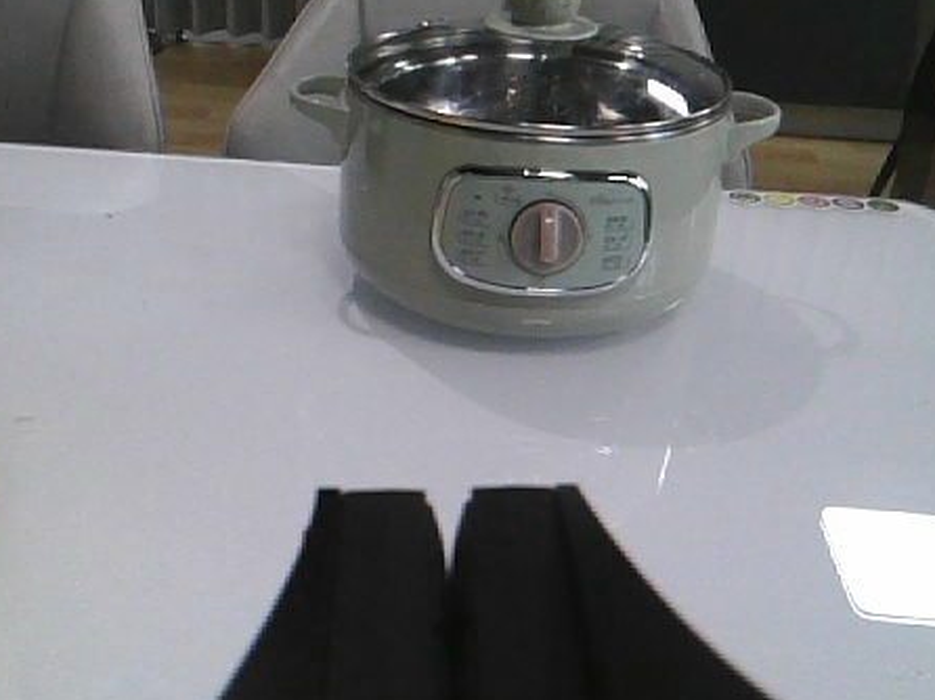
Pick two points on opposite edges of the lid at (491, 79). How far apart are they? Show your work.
True size ≈ 23.2 cm
Edge pixels: (348, 76), (728, 85)
Apparent size = √((728 − 348)² + (85 − 76)²) = 380 px
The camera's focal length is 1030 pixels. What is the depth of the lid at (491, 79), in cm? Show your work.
Depth = focal length × true size / apparent size = 1030 × 23.2 / 380 = 62.9 cm
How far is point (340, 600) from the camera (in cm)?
9.6
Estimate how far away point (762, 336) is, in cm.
65.4
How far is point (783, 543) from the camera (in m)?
0.473
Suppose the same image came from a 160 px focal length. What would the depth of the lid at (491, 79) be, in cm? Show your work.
Depth = focal length × true size / apparent size = 160 × 23.2 / 380 = 9.8 cm
